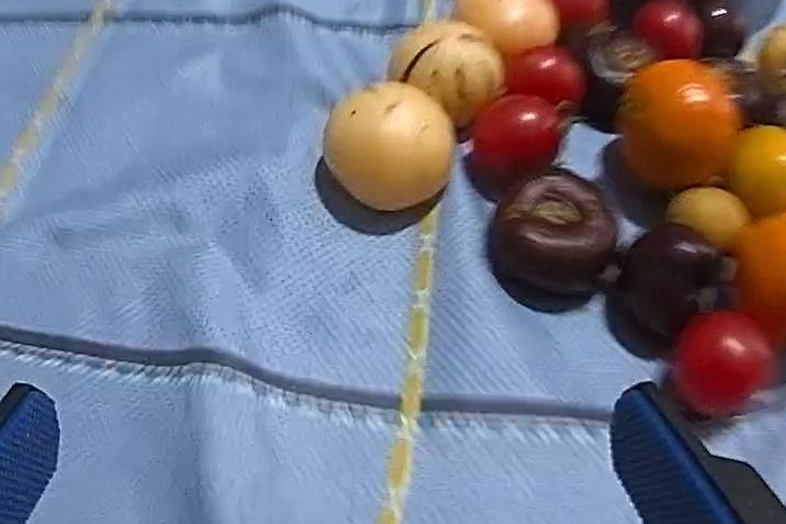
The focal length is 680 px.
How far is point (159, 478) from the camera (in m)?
0.164
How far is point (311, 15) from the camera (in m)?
0.286
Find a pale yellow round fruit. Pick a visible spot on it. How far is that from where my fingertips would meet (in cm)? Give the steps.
Where the fingertips would meet: at (331, 380), depth ~ 13.1 cm
Pale yellow round fruit: at (388, 136), depth ~ 20.7 cm
Ahead = object depth - fingertip depth = 20.7 - 13.1 = 7.6 cm
Right of the fingertips ~ 1.7 cm
Down from the fingertips ~ -5.5 cm
Total distance = sqrt(ahead**2 + right**2 + down**2) = sqrt(7.6**2 + 1.7**2 + (-5.5)**2) = 9.5 cm
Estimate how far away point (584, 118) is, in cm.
24.5
